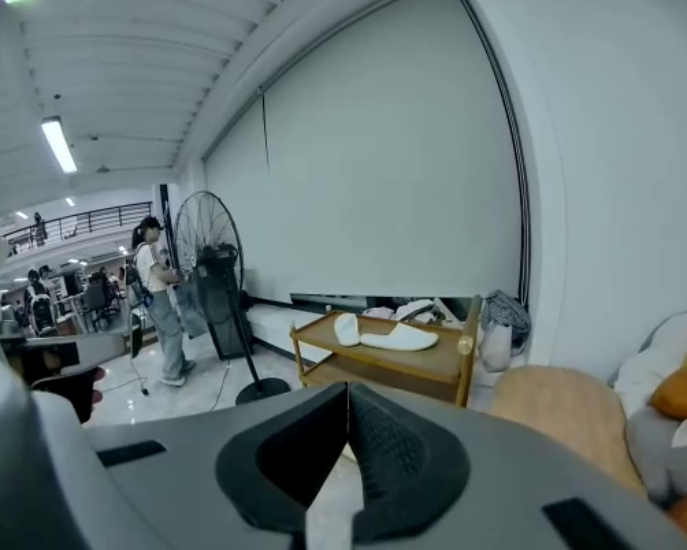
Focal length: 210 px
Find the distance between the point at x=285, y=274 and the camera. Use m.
1.83
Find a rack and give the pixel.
x=439, y=367
